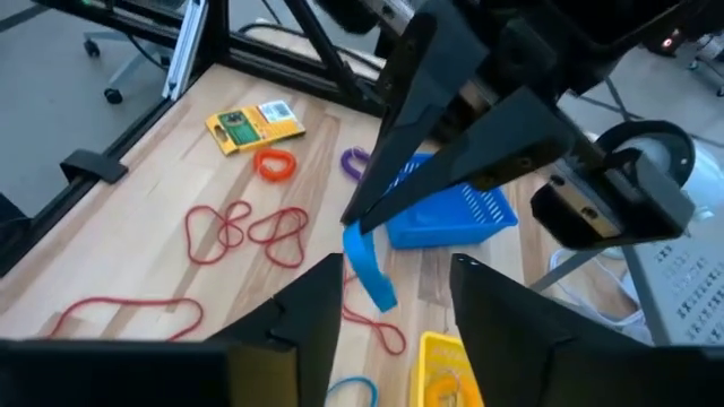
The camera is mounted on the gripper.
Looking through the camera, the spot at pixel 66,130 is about one hundred forty-three centimetres away.
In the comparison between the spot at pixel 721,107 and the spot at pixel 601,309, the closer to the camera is the spot at pixel 601,309.
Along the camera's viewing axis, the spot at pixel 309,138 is fifty-two centimetres out.
